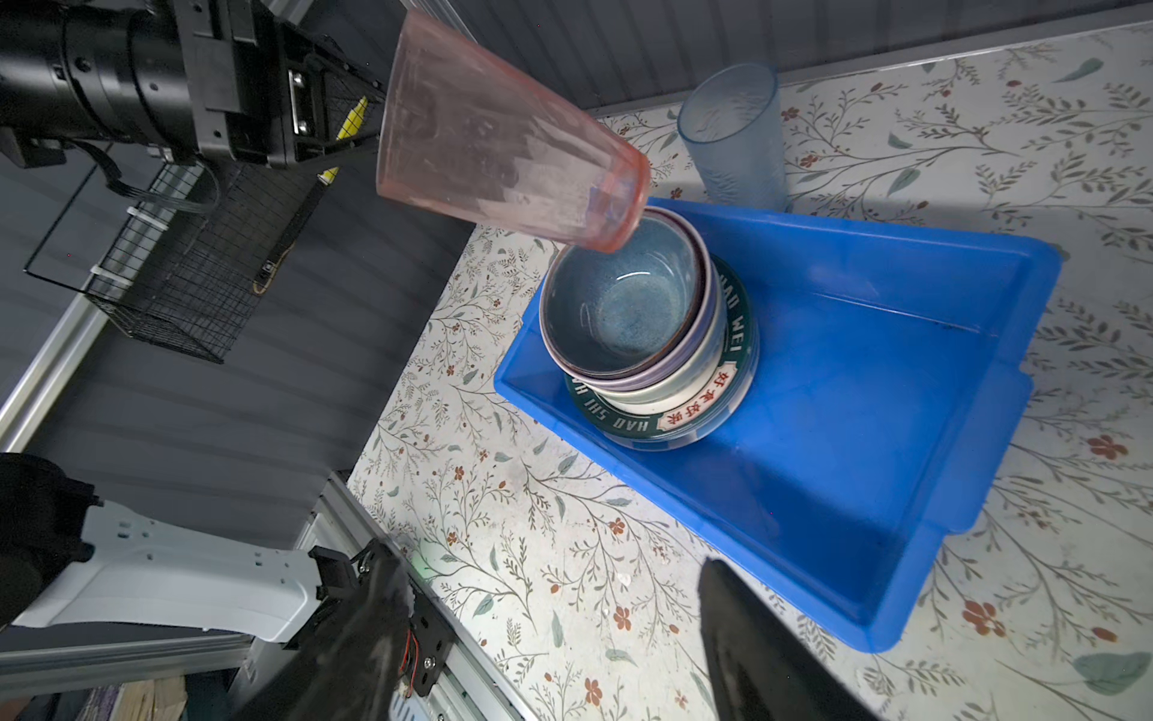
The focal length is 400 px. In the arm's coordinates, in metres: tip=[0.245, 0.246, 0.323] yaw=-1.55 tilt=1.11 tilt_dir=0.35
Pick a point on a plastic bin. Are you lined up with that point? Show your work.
Plastic bin: pixel (850, 461)
Where the gripper would land if lowered straight down: (767, 600)
Error right in the image ≈ 0.085 m
Error up in the image ≈ 0.086 m
Image right, in the arm's axes = (cos(yaw), sin(yaw)) = (cos(-1.55), sin(-1.55)) = (0.021, -1.000)
Image up, in the arm's axes = (-sin(yaw), cos(yaw)) = (1.000, 0.021)
Move = error right × image right + error up × image up = 0.085 × (0.021, -1.000) + 0.086 × (1.000, 0.021) = (0.088, -0.083) m
Goal = tip + move = (0.245, 0.246) + (0.088, -0.083) = (0.333, 0.163) m
Length of the move = √(0.088² + (-0.083)²) = 0.121 m
Lined up (within 0.02 m)? 0.121 ≥ 0.02, so no
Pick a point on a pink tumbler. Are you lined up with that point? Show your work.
Pink tumbler: pixel (494, 154)
Where the gripper would land if lowered straight down: (767, 600)
Error right in the image ≈ -0.031 m
Error up in the image ≈ 0.176 m
Image right, in the arm's axes = (cos(yaw), sin(yaw)) = (cos(-1.55), sin(-1.55)) = (0.021, -1.000)
Image up, in the arm's axes = (-sin(yaw), cos(yaw)) = (1.000, 0.021)
Move = error right × image right + error up × image up = -0.031 × (0.021, -1.000) + 0.176 × (1.000, 0.021) = (0.175, 0.035) m
Goal = tip + move = (0.245, 0.246) + (0.175, 0.035) = (0.420, 0.281) m
Length of the move = √(0.175² + 0.035²) = 0.178 m
Lined up (within 0.02 m)? 0.178 ≥ 0.02, so no
